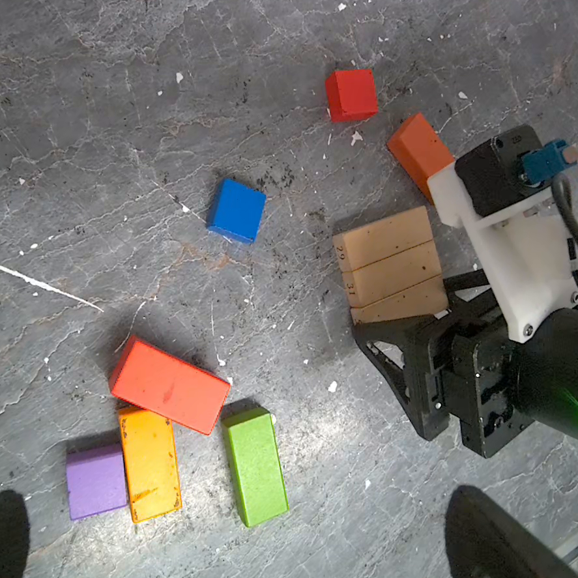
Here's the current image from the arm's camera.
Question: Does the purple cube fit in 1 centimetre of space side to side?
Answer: no

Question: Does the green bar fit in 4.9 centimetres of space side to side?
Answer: yes

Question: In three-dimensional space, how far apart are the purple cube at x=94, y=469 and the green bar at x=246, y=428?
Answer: roughly 9.0 centimetres

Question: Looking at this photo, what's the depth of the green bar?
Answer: roughly 27.0 centimetres

